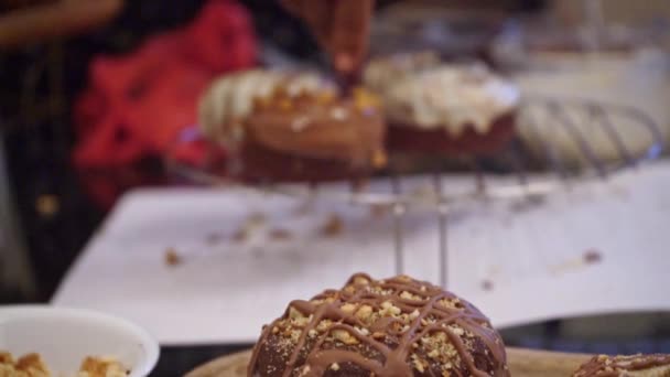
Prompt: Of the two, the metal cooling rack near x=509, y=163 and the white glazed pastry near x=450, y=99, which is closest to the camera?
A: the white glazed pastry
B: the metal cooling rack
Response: A

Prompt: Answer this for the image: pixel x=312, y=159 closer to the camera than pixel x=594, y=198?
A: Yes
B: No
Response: A

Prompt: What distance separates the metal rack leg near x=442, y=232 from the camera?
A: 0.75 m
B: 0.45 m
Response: A

